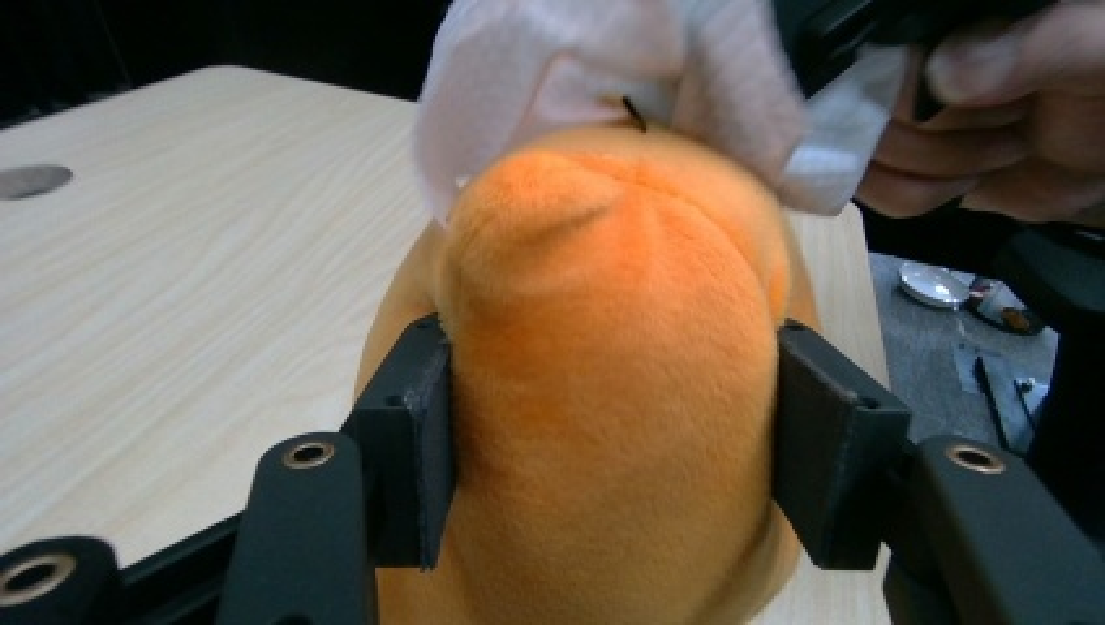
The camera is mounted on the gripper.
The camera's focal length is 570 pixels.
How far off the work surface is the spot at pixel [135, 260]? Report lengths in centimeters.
0.0 cm
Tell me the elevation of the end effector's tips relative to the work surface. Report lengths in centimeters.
11.0 cm
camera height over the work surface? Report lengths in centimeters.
18.7 cm
